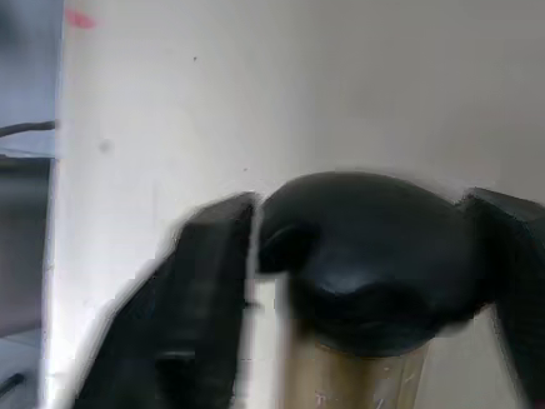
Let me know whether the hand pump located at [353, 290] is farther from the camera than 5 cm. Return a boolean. true
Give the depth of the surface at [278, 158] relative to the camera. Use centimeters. about 13.3 cm
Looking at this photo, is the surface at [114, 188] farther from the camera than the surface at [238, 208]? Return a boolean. true
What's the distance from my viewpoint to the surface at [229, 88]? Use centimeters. about 13.3 cm
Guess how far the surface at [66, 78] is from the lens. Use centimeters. about 14.3 cm
